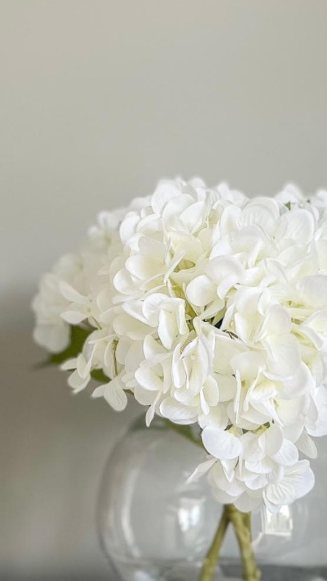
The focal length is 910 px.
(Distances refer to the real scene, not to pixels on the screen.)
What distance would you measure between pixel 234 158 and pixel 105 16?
0.70 feet

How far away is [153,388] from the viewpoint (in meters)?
0.61

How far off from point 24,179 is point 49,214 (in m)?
0.05

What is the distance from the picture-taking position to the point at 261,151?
1062 mm

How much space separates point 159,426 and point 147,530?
97 mm

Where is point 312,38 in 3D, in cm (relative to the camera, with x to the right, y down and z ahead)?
(17, -29, 107)

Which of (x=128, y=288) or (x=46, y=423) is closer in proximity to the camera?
(x=128, y=288)

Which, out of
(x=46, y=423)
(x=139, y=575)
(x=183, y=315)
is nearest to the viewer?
(x=183, y=315)

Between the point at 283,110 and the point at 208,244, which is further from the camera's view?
the point at 283,110

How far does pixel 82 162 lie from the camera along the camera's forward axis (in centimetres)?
106

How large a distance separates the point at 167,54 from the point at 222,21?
73 millimetres

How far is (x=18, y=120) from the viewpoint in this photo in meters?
1.06

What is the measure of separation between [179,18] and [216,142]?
0.47ft

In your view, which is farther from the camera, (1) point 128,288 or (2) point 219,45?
(2) point 219,45

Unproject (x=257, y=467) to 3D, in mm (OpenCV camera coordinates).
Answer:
(63, 119, 599)

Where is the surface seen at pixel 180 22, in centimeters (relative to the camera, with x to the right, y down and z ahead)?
(2, -30, 106)

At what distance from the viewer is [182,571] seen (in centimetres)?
81

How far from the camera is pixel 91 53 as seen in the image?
1062 millimetres

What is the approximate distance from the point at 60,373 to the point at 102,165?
246 millimetres

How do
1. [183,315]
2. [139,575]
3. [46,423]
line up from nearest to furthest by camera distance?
[183,315], [139,575], [46,423]

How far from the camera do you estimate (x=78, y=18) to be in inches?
41.8

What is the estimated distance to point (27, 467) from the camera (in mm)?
1055

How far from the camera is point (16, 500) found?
105 cm
